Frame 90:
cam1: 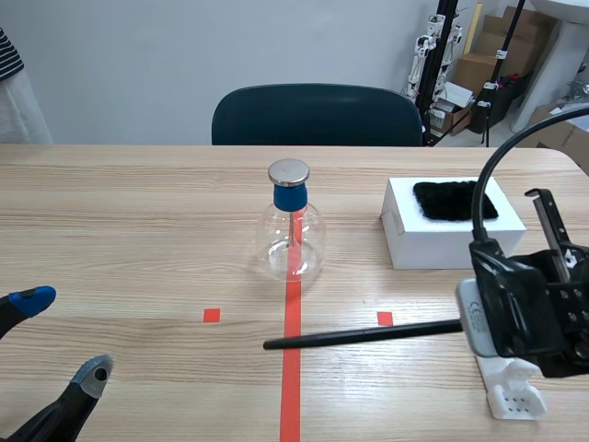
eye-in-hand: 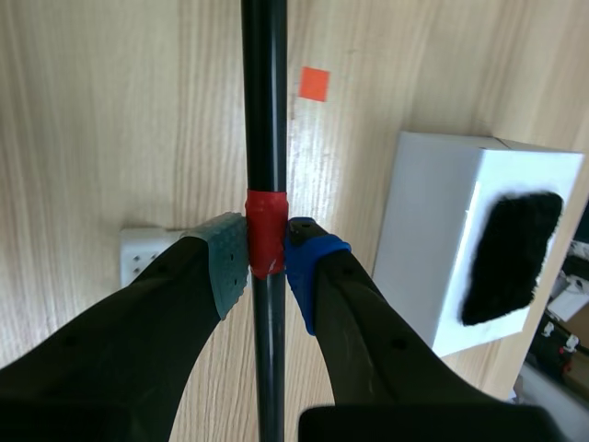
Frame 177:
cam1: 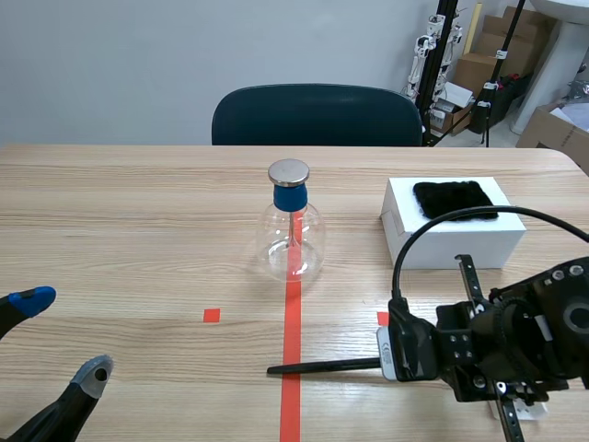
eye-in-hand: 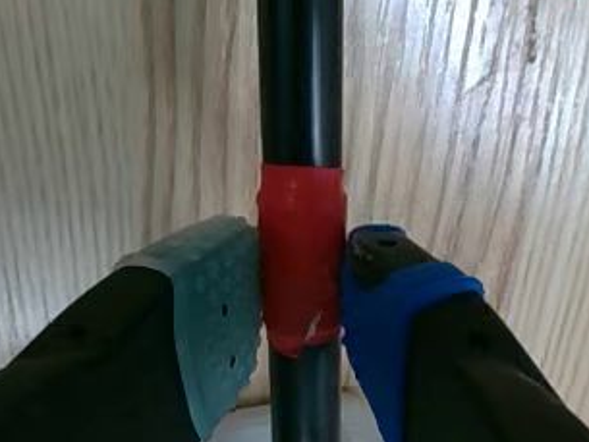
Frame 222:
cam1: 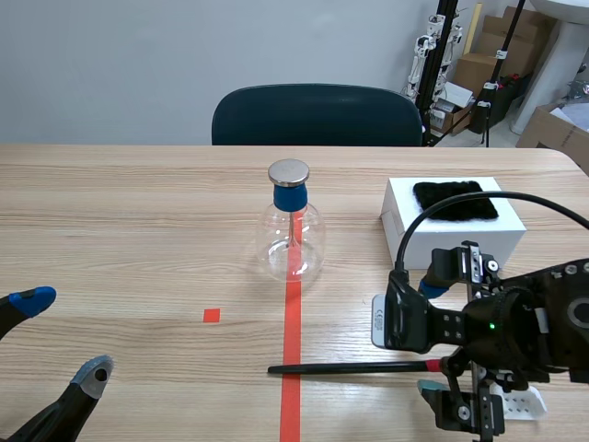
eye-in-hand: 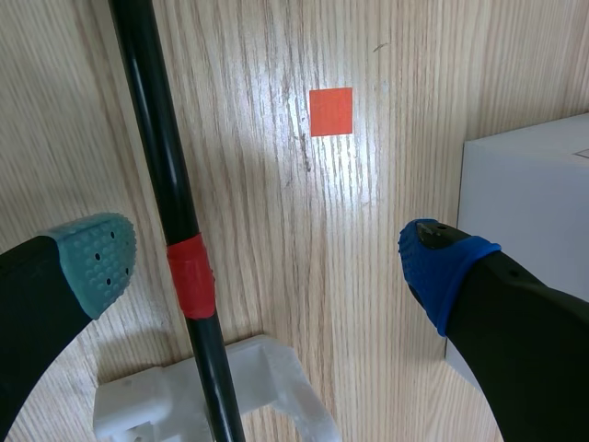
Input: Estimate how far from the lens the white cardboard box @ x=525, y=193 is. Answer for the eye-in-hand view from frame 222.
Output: 16.0 cm
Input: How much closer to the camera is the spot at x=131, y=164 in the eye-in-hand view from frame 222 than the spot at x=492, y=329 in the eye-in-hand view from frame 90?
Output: 15.2 cm
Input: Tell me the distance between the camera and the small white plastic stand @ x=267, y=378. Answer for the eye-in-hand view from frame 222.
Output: 16.5 cm
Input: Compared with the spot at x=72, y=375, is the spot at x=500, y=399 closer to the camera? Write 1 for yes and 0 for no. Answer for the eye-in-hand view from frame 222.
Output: 1
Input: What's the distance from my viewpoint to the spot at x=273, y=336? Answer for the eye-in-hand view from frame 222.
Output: 18.1 cm
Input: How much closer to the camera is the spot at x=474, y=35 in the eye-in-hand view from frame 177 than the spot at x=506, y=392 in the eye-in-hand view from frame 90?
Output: 37.9 cm
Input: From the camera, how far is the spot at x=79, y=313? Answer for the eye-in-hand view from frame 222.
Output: 9.2 cm
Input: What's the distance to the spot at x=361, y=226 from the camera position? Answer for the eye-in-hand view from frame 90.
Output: 29.1 cm
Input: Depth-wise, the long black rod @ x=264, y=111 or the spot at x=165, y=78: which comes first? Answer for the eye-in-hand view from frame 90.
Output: The long black rod @ x=264, y=111
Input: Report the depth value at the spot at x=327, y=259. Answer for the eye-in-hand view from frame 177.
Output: 10.9 cm
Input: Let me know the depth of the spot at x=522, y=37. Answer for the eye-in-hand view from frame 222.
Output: 17.9 cm
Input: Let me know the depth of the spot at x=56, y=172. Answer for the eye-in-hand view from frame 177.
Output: 13.2 cm
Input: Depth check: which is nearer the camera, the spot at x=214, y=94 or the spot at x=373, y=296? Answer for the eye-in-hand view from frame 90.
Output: The spot at x=373, y=296
